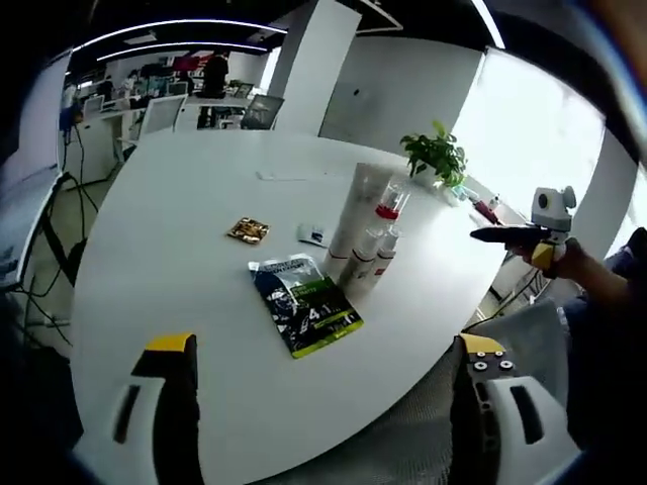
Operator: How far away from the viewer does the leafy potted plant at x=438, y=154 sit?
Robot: ~0.897m
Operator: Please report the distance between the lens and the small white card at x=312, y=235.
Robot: ~0.415m
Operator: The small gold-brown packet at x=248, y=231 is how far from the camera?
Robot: ~0.369m
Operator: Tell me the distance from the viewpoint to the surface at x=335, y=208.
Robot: ~0.533m
